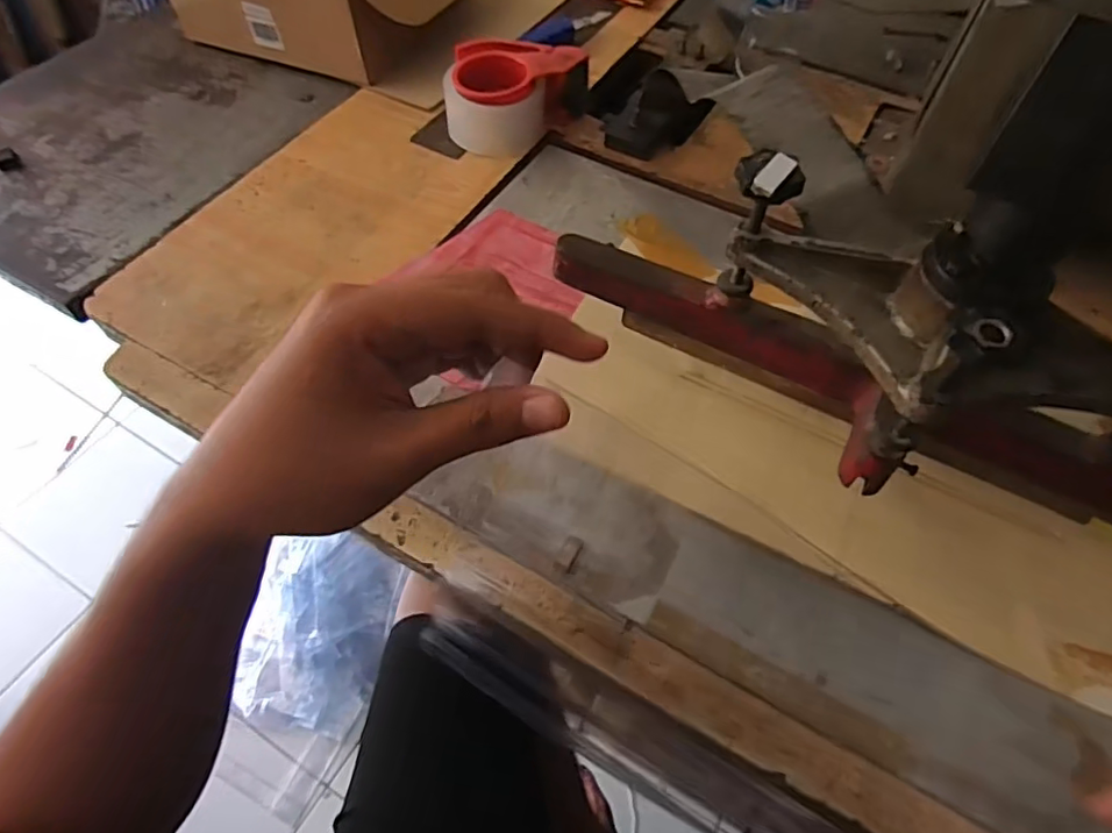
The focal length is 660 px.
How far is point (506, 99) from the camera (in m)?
0.637
